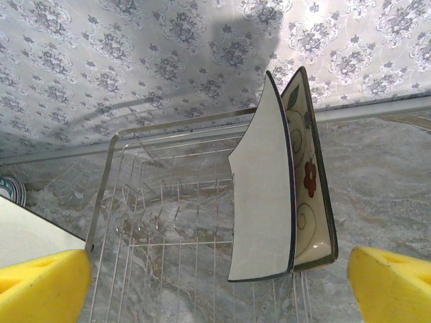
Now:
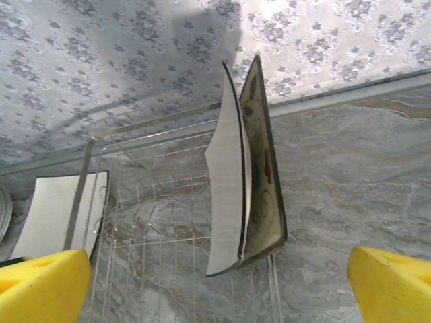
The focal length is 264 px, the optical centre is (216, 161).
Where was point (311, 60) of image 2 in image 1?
[343, 71]
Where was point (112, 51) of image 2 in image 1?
[146, 49]
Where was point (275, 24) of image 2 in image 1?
[313, 34]
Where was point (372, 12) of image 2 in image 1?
[412, 29]
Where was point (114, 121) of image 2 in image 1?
[135, 118]
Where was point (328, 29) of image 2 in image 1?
[365, 42]
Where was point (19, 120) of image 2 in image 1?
[40, 111]
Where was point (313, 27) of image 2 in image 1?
[351, 39]
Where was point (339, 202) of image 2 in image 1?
[363, 216]
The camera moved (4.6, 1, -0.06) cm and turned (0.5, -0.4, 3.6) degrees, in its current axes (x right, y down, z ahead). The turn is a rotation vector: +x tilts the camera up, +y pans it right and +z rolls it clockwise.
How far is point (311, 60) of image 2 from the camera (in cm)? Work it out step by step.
In image 1: (343, 71)
Lens distortion: small
Without the rotation = (343, 71) rotated by (-0.5, 0.4, -3.6) degrees = (339, 65)
Disparity in x = 339 - 311 = 28 px
Pixels from centre = 339 - 216 = 123 px
Depth = (focal length * move right - pixels from centre * move ahead) / disparity = (264 * 4.6 - 123 * (-0.06)) / 28 = (1214.4 - (-7.38)) / 28 = 1221.78 / 28 = 43.6 cm
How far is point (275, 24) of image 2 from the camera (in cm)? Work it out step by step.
In image 1: (313, 34)
Lens distortion: small
Without the rotation = (313, 34) rotated by (-0.5, 0.4, -3.6) degrees = (307, 31)
Disparity in x = 307 - 275 = 32 px
Pixels from centre = 307 - 216 = 91 px
Depth = (focal length * move right - pixels from centre * move ahead) / disparity = (264 * 4.6 - 91 * (-0.06)) / 32 = (1214.4 - (-5.46)) / 32 = 1219.86 / 32 = 38.1 cm
